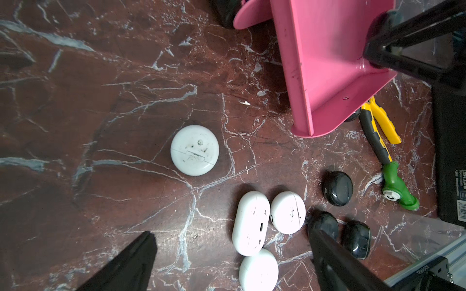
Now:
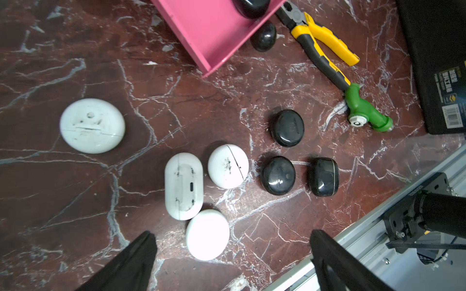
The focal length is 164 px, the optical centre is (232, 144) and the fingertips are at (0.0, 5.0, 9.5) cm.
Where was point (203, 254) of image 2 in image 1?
out of view
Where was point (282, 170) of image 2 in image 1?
[330, 228]
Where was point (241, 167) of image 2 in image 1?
[300, 217]
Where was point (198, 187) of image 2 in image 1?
[264, 228]
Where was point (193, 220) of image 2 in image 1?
[252, 258]
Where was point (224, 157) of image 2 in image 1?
[290, 206]
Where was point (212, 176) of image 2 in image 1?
[274, 218]
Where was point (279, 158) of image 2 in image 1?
[327, 214]
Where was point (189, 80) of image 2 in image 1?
[271, 125]
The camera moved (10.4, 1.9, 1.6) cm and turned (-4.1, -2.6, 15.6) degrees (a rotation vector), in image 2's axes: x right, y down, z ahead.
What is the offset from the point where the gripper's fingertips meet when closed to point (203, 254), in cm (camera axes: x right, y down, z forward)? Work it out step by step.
Match in image 1: out of view, so can't triangulate
Estimated depth ~ 17.4 cm
Right of the camera ~ -3.1 cm
Down from the camera ~ 11.0 cm
Offset = (right, down, depth) - fingertips = (-3.1, 11.0, 17.4) - (0.0, 5.0, 9.5) = (-3.1, 6.0, 7.9) cm
If I closed now, would that point be between the fingertips? no
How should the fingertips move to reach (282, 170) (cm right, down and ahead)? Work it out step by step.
Match in image 1: (330, 228)
Lens distortion: small
With the camera's turn undone = (330, 228) rotated by (4.1, 2.6, -15.6) degrees = (355, 186)
Parallax in x = 355 - 282 = 73 px
Pixels from centre = 355 - 232 = 123 px
Depth = (focal length * move right - pixels from centre * move ahead) / parallax = (164 * 10.4 - 123 * 1.6) / 73 = (1705.6 - 196.8) / 73 = 1508.8 / 73 = 20.7 cm
Right of the camera ~ 6.3 cm
Down from the camera ~ 3.1 cm
Offset = (right, down, depth) - fingertips = (6.3, 3.1, 20.7) - (0.0, 5.0, 9.5) = (6.3, -1.9, 11.2) cm
If I closed now, would that point be between the fingertips? no
